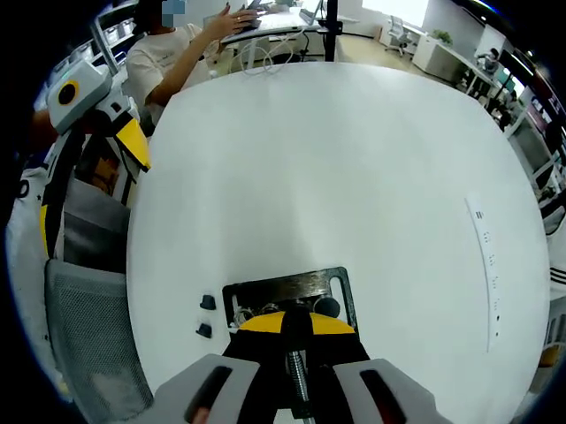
camera depth of the vise at (266, 292): 15.2 centimeters
estimated depth of the point at (369, 184): 23.3 centimeters
the point at (228, 223) depth: 22.2 centimeters
